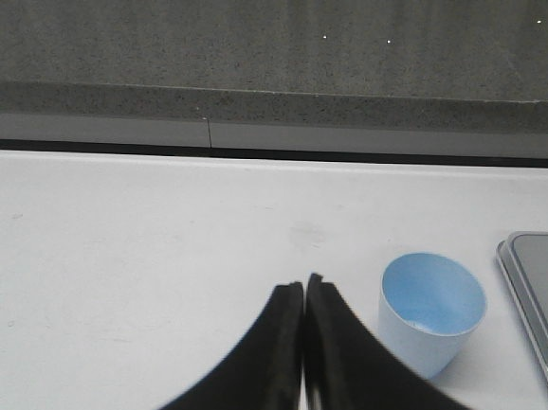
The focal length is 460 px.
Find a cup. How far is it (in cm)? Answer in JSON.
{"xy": [432, 303], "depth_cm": 39.5}
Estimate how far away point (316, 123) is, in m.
0.55
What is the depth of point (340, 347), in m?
0.09
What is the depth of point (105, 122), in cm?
55.9
